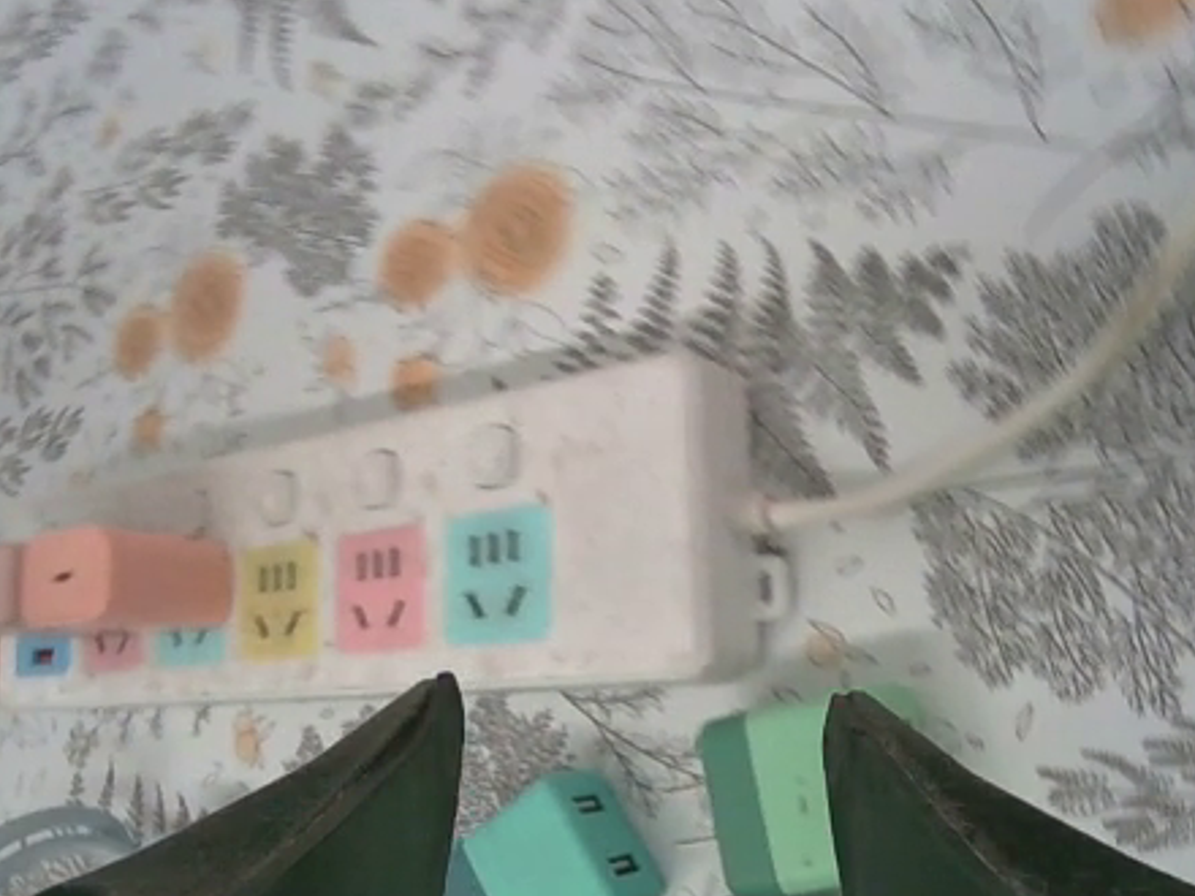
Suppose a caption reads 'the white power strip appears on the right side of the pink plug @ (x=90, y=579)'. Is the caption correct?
Yes.
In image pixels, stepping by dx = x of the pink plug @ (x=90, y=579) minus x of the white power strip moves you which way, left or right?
Left.
